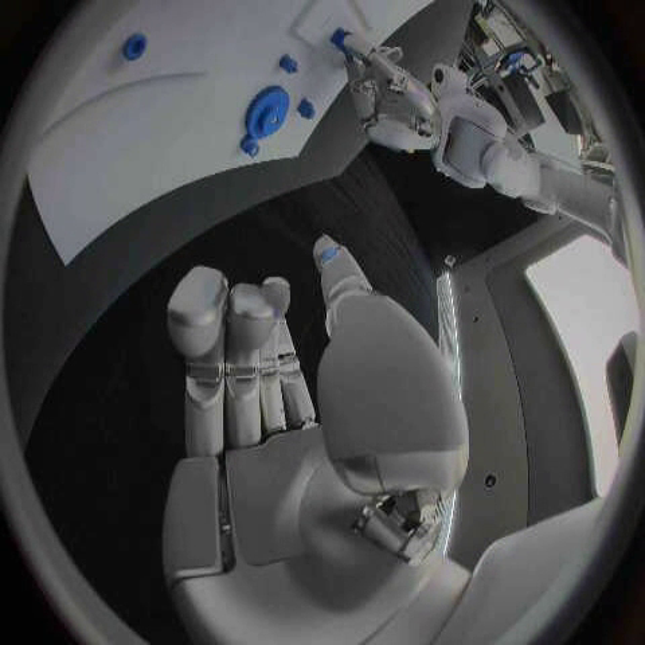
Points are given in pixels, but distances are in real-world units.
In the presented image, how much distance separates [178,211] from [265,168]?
6.70 inches

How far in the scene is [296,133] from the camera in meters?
0.245

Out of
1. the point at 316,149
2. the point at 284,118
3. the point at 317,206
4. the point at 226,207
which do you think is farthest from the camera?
the point at 317,206

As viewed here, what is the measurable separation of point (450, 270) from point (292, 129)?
307.2 centimetres

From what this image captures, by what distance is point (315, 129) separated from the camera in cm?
27.8

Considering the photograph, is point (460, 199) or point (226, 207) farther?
point (460, 199)

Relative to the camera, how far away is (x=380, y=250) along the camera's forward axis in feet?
4.742

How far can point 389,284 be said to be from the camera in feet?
4.618

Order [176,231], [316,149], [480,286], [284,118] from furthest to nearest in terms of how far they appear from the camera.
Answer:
[480,286] → [316,149] → [176,231] → [284,118]

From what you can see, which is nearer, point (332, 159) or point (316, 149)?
point (316, 149)

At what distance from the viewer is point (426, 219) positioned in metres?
2.266

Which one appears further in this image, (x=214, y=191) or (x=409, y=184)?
(x=409, y=184)

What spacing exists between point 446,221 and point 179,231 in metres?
2.989

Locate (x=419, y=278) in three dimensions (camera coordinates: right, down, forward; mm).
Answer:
(1247, -417, 1978)

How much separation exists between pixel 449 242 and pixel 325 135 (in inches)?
110.38

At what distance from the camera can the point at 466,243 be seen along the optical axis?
204.3cm

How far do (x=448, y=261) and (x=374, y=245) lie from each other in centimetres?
189.3

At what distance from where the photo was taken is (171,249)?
9.01 inches

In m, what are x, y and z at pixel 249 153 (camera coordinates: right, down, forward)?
(-0.087, -0.173, 0.186)

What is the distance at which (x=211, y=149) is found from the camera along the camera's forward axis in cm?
15.1

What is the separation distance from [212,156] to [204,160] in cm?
1.1

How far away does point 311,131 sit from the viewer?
26.8 cm

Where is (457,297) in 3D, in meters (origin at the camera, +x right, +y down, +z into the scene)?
(1.917, -0.264, 2.040)
